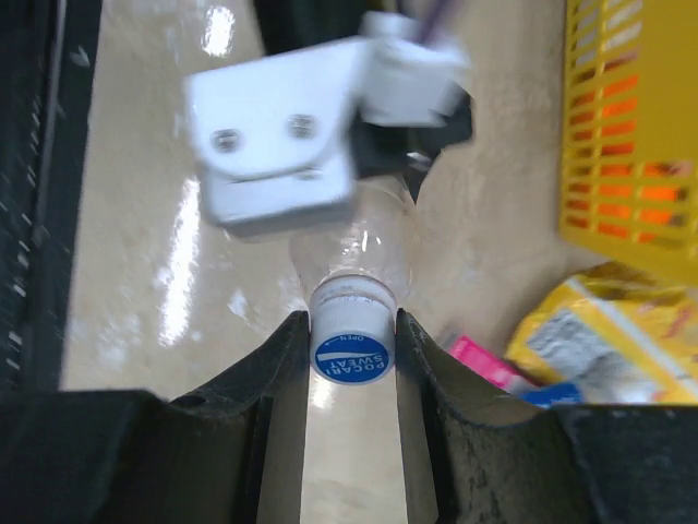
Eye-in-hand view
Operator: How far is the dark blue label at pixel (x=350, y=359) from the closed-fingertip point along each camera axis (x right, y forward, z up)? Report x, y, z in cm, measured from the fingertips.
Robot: (-0.1, -1.9, -1.0)
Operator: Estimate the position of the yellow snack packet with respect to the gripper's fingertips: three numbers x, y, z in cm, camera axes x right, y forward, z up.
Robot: (23.5, 23.8, -3.8)
